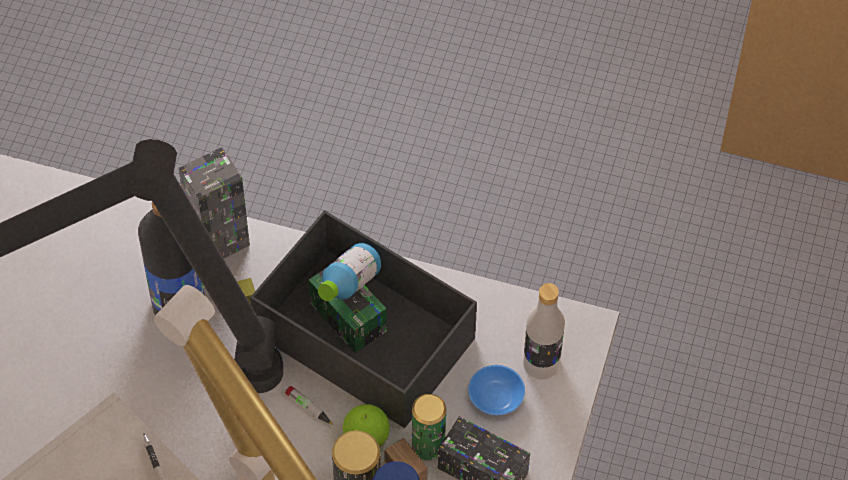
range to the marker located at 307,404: 363 cm
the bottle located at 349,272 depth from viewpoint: 359 cm
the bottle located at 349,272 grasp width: 6 cm
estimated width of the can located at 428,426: 5 cm
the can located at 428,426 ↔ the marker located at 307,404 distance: 24 cm
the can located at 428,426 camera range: 349 cm
